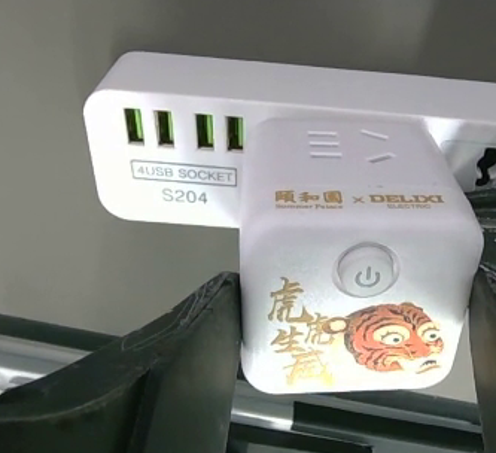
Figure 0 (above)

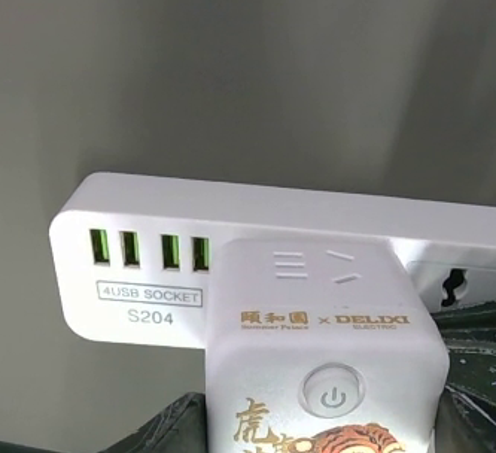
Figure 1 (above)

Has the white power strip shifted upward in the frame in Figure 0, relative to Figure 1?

yes

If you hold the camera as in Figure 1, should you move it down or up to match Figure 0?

down

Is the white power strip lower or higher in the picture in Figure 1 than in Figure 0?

lower

